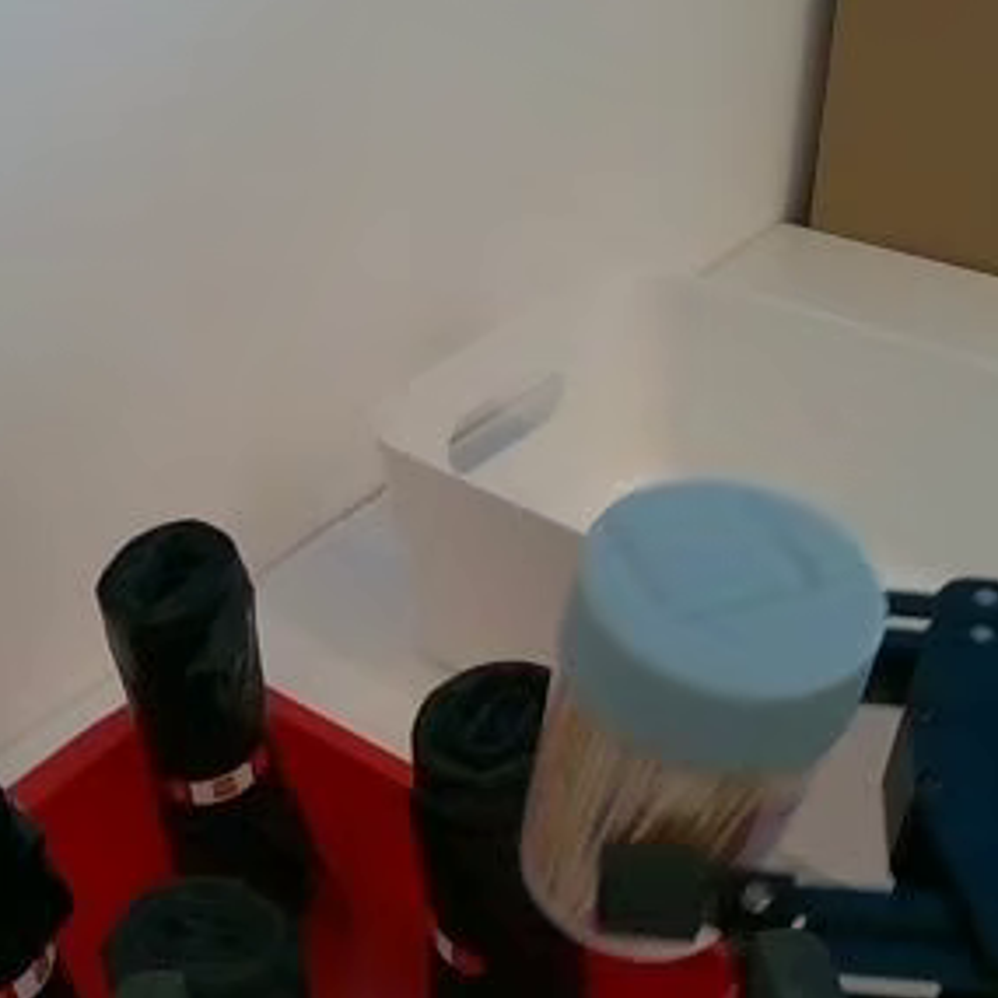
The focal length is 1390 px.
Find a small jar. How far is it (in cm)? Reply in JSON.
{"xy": [726, 614], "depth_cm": 21.6}
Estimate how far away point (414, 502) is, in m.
0.555
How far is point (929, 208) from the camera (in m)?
0.916
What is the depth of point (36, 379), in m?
0.537
